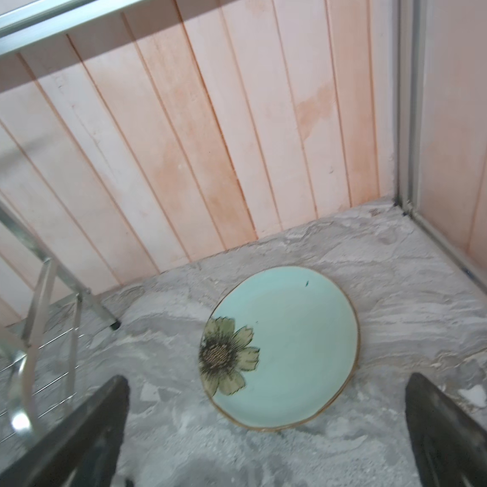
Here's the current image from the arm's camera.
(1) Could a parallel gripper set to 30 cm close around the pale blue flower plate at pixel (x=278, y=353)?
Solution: yes
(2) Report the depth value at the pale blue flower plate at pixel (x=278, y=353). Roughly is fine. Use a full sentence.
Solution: The pale blue flower plate at pixel (x=278, y=353) appears at a camera distance of 36 cm.
